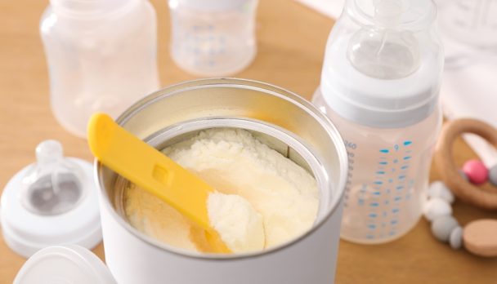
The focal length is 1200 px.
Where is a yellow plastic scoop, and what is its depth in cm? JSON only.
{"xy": [154, 174], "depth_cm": 58.0}
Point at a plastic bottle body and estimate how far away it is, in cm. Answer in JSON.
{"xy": [384, 176], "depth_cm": 71.1}
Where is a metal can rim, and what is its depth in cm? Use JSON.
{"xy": [246, 85], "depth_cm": 61.8}
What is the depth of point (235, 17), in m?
0.871
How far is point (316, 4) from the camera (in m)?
0.892
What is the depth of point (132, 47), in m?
0.804
